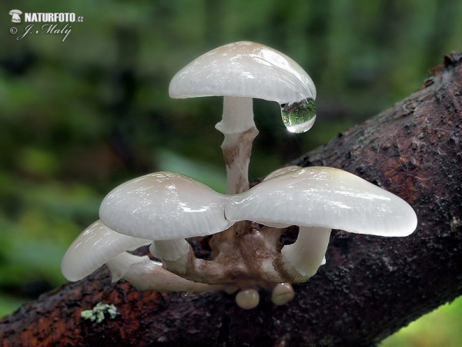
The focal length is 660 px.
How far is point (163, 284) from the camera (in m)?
0.106
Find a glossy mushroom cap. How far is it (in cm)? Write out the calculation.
Pixel: (244, 75)
Edge pixels: (176, 73), (310, 78)
Apparent span = √((310 - 176)² + (78 - 73)²) = 134 px
Real span ≈ 1.8 cm
Distance = focal length × real span / apparent span = 660 × 1.8 / 134 = 8.9 cm
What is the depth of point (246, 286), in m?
0.107
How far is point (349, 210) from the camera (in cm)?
8.3
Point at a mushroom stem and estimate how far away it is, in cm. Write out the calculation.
Pixel: (237, 141)
Edge pixels: (236, 193), (237, 97)
Apparent span = √((237 - 236)² + (193 - 97)²) = 96 px
Real span ≈ 1.5 cm
Distance = focal length × real span / apparent span = 660 × 1.5 / 96 = 10.3 cm
